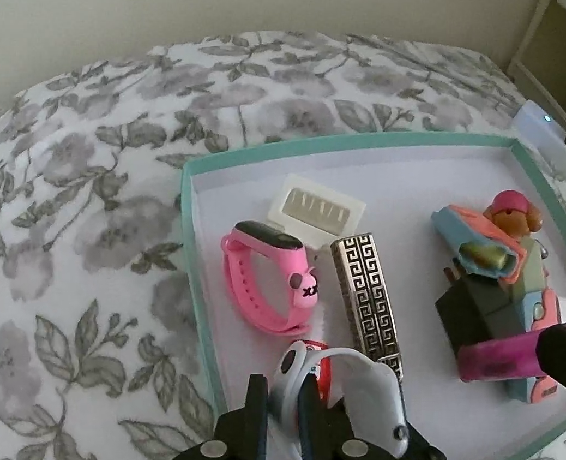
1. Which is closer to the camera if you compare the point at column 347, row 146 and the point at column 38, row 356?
Looks like the point at column 38, row 356.
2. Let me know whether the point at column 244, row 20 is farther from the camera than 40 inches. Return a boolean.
false
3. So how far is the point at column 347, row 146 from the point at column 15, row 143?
13.6 inches
